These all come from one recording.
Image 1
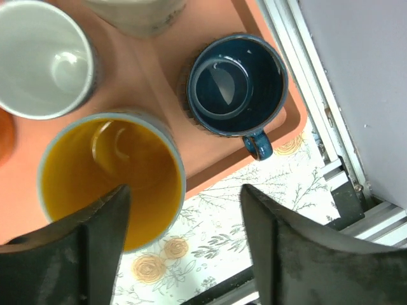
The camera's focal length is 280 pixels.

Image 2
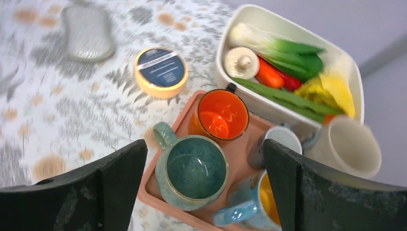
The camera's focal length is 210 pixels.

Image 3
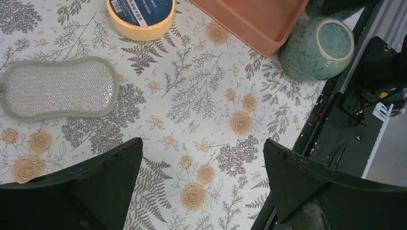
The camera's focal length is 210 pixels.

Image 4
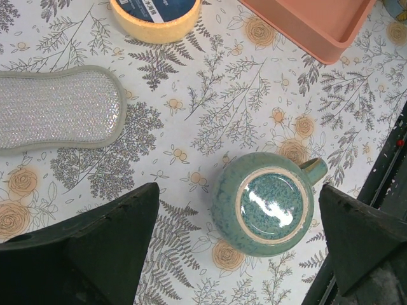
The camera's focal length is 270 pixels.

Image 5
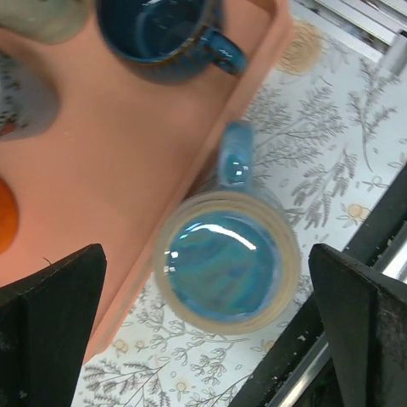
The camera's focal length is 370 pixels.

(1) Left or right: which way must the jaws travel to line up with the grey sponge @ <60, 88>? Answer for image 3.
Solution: left
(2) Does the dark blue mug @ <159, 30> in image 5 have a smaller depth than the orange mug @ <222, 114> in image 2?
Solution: yes
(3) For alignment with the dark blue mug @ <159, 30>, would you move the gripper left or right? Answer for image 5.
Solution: left
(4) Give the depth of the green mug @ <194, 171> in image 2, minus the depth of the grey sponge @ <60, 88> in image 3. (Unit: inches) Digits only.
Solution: 2.6
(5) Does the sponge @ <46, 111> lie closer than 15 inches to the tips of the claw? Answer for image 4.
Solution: yes
